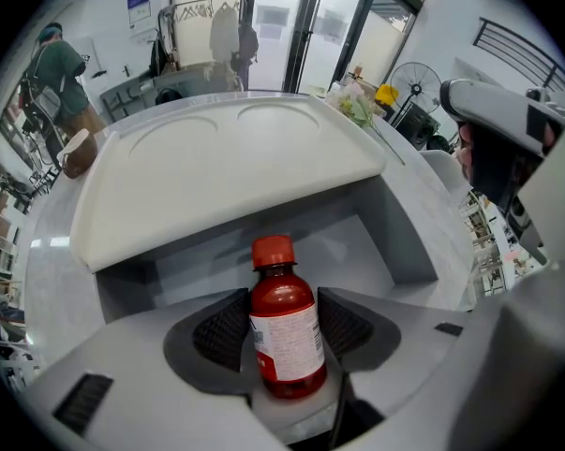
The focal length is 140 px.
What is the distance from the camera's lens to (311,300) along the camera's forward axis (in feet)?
0.268

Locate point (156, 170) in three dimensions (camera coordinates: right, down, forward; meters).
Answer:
(-0.085, -0.036, 0.073)

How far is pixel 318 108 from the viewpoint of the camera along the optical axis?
0.451 ft

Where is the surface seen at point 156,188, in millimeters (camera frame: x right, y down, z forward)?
(-76, -22, 68)

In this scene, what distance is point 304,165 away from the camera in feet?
0.308

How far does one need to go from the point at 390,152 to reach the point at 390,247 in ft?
0.989

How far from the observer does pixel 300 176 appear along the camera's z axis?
0.290 feet

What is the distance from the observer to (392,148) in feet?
0.922

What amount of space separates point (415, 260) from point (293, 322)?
0.422ft

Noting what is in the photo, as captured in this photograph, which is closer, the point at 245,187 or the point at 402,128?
the point at 245,187

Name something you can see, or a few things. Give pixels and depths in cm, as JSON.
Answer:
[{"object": "small red bottle", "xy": [287, 341], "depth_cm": 7.1}, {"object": "box lid", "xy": [222, 172], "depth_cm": 8.1}, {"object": "white box", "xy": [398, 253], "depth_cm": 12.2}]

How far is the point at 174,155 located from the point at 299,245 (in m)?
0.130

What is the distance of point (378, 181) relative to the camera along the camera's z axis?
0.119 meters

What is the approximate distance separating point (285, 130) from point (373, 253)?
6.24 inches

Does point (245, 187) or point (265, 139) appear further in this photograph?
point (265, 139)

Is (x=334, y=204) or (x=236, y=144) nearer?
(x=236, y=144)

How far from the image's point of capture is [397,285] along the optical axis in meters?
0.129

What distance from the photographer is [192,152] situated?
85 millimetres
